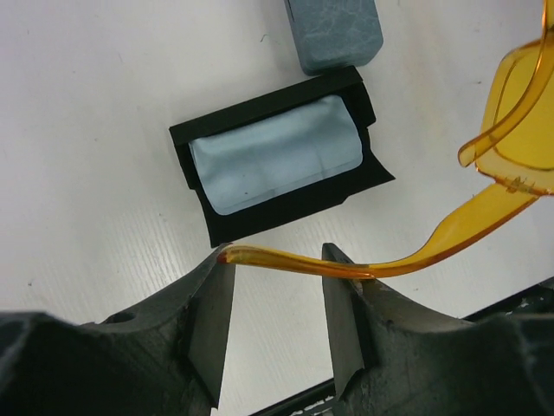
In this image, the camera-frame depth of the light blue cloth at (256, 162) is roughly 11.1 inches.
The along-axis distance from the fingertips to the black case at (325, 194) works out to 4.1 inches.
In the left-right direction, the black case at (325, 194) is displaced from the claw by 1.5 inches to the right.
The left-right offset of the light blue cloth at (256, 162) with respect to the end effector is 0.7 inches to the left.
